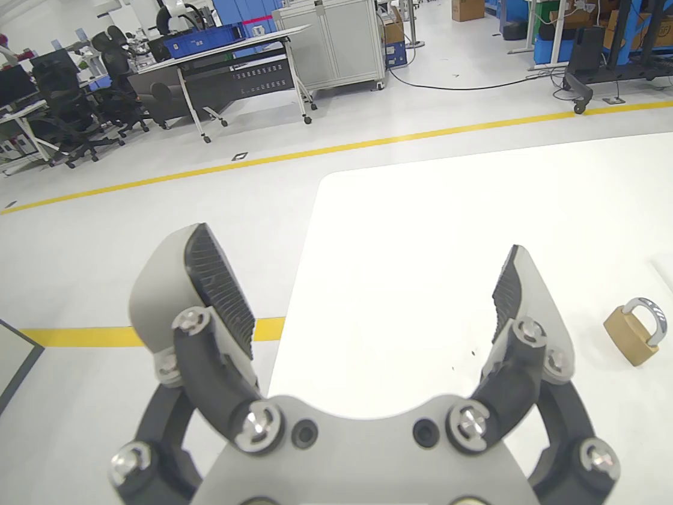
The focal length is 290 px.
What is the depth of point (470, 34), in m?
3.877
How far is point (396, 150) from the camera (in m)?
1.969
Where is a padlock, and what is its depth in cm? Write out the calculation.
Location: (630, 333)
Endpoints: (623, 305), (656, 352)
Size in pixels = √((656 − 623)² + (352 − 305)²) = 57 px
True size ≈ 4.4 cm
Distance = focal length × true size ÷ size in pixels = 290 × 4.4 ÷ 57 = 22.4 cm
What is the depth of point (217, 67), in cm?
242.7
